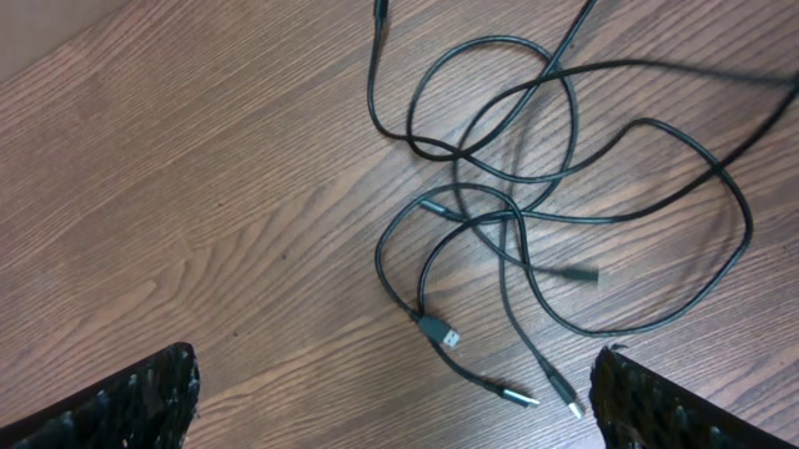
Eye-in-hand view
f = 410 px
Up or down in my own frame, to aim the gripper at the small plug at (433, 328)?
down
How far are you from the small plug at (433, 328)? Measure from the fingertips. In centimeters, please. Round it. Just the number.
25
